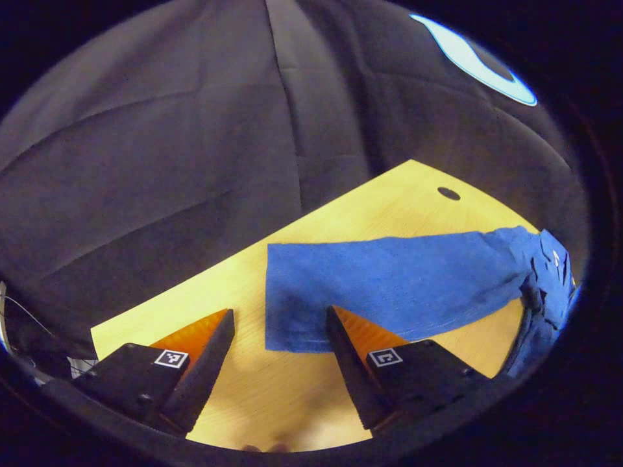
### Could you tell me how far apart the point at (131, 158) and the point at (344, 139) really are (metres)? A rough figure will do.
Around 0.58 metres

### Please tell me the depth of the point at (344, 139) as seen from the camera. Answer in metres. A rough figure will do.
Around 0.57 metres

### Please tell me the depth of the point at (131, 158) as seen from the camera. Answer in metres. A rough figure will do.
Around 0.31 metres

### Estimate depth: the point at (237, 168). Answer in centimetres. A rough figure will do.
Around 50 centimetres

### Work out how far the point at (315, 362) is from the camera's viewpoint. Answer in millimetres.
Around 129 millimetres

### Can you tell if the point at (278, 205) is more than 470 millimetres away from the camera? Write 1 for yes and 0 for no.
1

